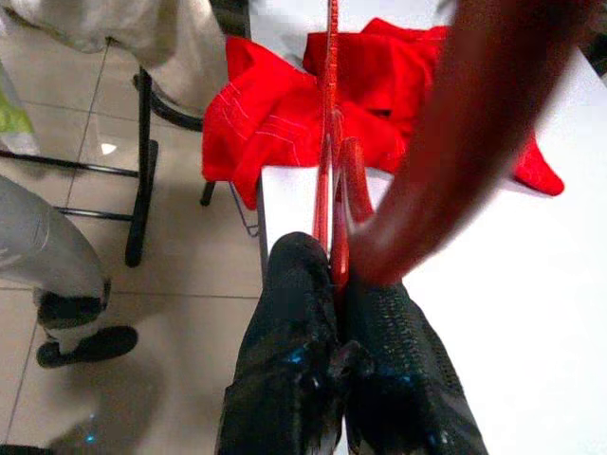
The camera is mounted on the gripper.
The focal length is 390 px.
camera-to-surface at 154,52 distance ... 486 mm
the surface at 198,336 camera distance ... 858 mm
viewer distance to the surface at 94,154 ... 1044 mm
more distant: the surface at 535,19 or the surface at 168,217 ... the surface at 168,217
which nearer the surface at 334,318 or the surface at 137,316 ... the surface at 334,318
